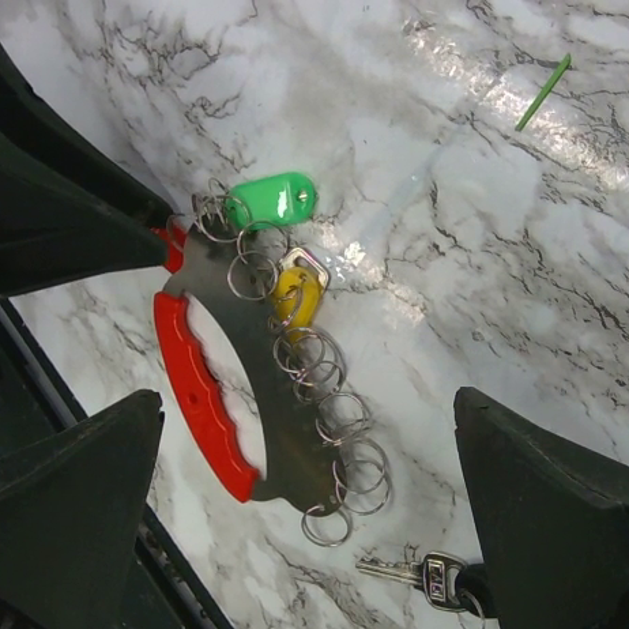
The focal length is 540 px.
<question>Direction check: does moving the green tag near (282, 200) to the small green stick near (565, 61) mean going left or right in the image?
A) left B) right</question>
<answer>B)</answer>
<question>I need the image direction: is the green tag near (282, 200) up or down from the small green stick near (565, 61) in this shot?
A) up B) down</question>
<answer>B)</answer>
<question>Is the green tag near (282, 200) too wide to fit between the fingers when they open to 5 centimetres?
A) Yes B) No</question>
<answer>B)</answer>
